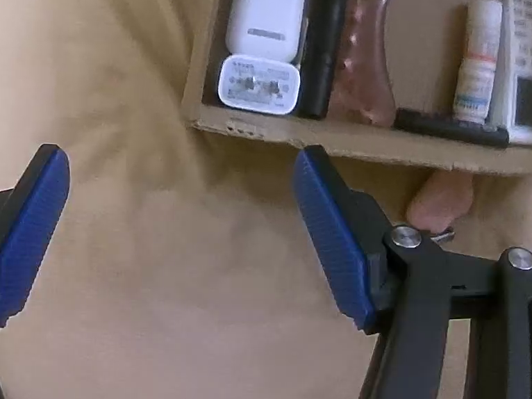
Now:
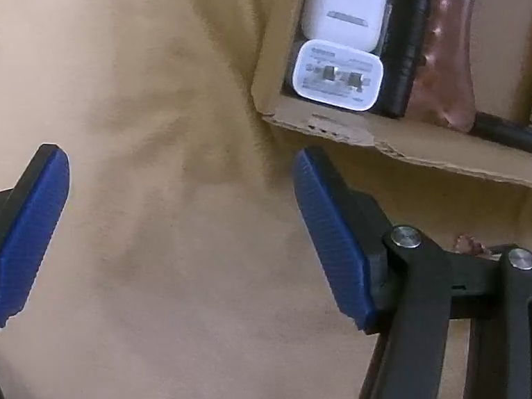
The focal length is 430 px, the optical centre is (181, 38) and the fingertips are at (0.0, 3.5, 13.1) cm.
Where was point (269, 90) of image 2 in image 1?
[191, 102]
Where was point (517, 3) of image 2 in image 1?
[432, 6]
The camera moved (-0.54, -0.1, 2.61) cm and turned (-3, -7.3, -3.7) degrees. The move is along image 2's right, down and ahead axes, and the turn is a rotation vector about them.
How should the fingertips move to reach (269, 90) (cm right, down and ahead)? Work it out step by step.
Match in image 1: (191, 102)
Lens distortion: too large to triangulate
Estimated depth ≈ 14.0 cm
Right of the camera = (x − centre x) × depth ÷ focal length = (269 − 181) × 14.0 ÷ 430 = 2.9 cm
Down from the camera = (y − centre y) × depth ÷ focal length = (90 − 38) × 14.0 ÷ 430 = 1.7 cm
From the fingertips = (right, down, depth) − fingertips = (2.9, 1.7, 14.0) − (0.0, 3.5, 13.1) = (2.9, -1.8, 0.9) cm
Between the fingers? maybe
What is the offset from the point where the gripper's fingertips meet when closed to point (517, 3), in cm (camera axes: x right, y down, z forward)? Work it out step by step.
Match in image 1: (432, 6)
Lens distortion: too large to triangulate
Estimated depth ≈ 20.4 cm
Right of the camera ≈ 20.7 cm
Down from the camera ≈ -2.1 cm
From the fingertips = (right, down, depth) − fingertips = (20.7, -2.1, 20.4) − (0.0, 3.5, 13.1) = (20.7, -5.6, 7.3) cm
Between the fingers? no
